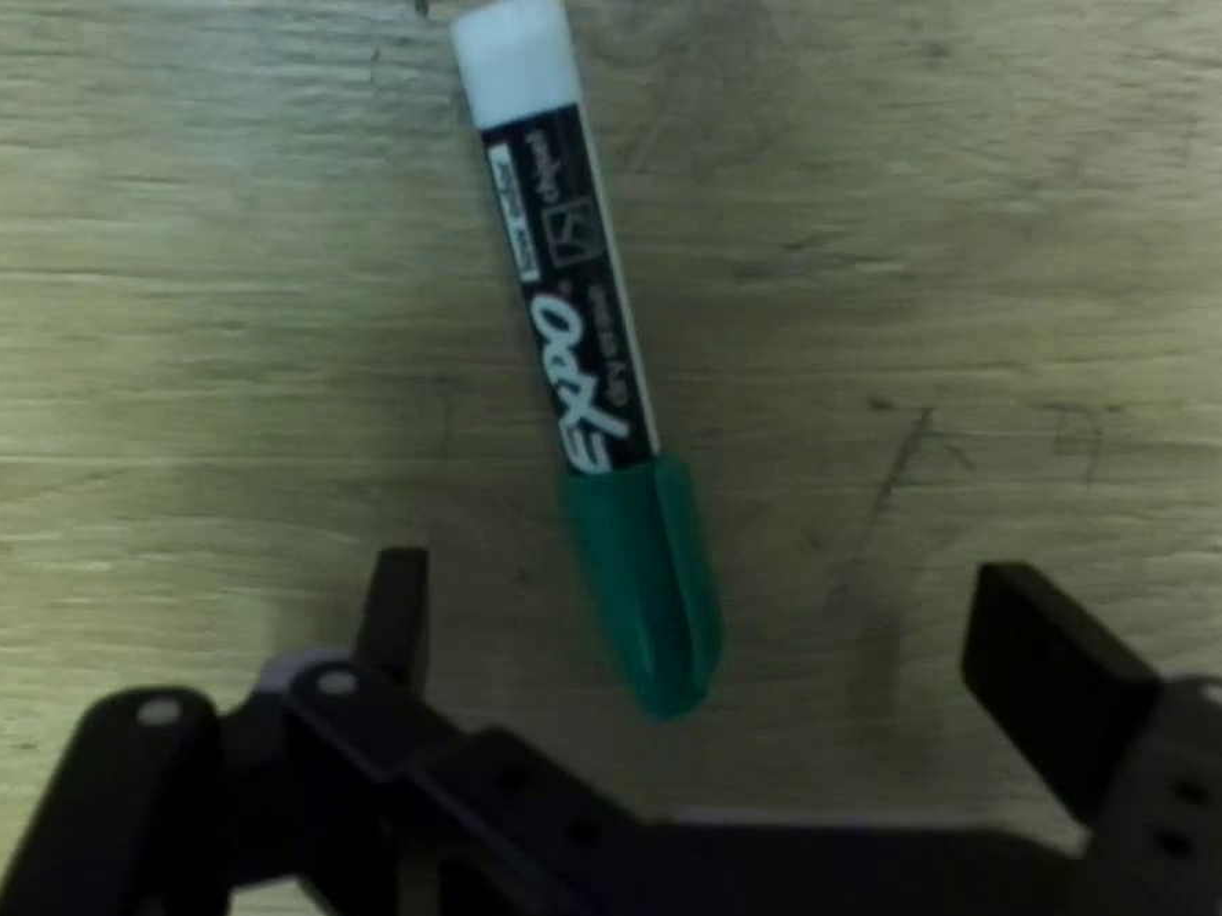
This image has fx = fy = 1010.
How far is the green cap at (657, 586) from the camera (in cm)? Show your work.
Physical size ~ 2.3 cm
Edge pixels: (594, 602), (712, 574)
Size in pixels = sqrt((712 - 594)**2 + (602 - 574)**2) = 121 px
Depth = focal length * physical size / size in pixels = 1010 * 2.3 / 121 = 19.2 cm
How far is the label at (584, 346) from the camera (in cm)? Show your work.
Physical size ~ 6.1 cm
Edge pixels: (529, 119), (615, 469)
Size in pixels = sqrt((615 - 529)**2 + (469 - 119)**2) = 360 px
Depth = focal length * physical size / size in pixels = 1010 * 6.1 / 360 = 17.1 cm
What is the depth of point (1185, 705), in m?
0.114
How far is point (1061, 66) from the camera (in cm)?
17.4
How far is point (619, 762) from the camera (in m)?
0.211
